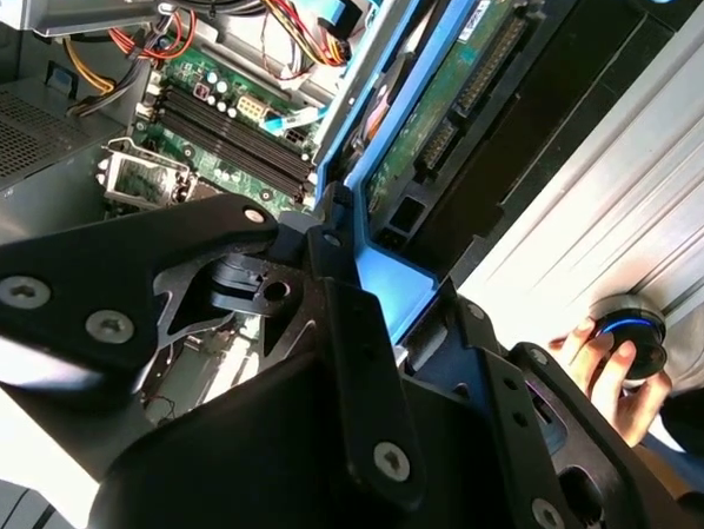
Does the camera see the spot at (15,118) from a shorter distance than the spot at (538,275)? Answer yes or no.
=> yes
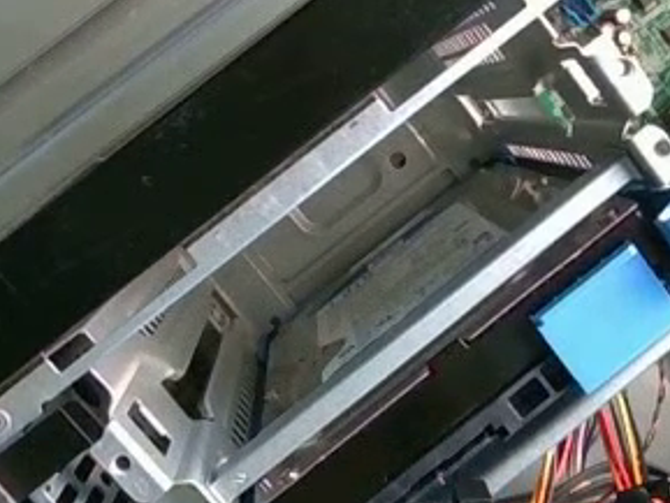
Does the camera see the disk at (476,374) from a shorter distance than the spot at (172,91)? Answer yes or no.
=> yes
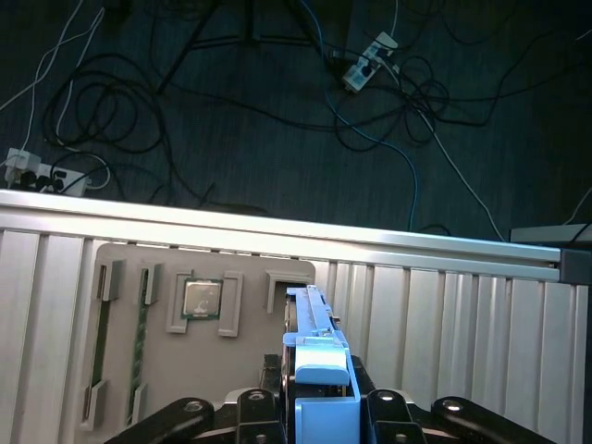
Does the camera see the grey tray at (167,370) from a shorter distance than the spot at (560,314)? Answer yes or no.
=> yes
